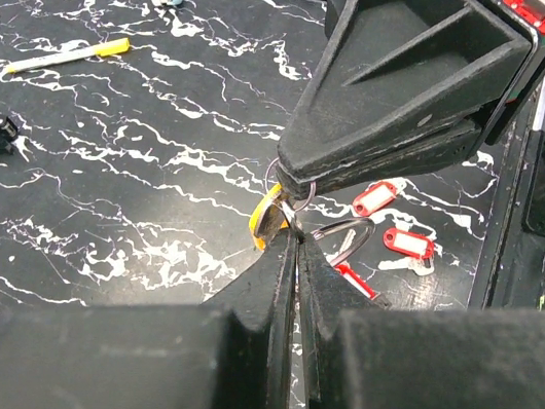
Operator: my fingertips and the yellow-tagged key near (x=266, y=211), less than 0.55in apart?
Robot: No.
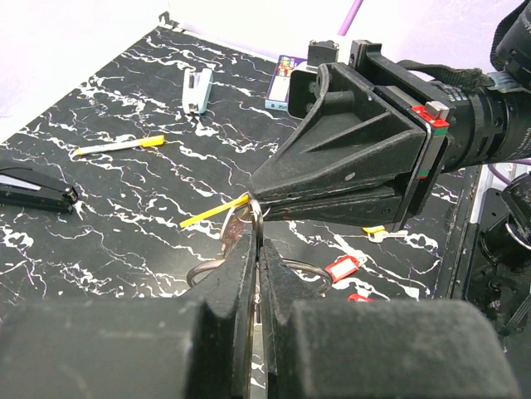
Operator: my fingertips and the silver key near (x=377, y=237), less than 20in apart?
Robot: Yes.
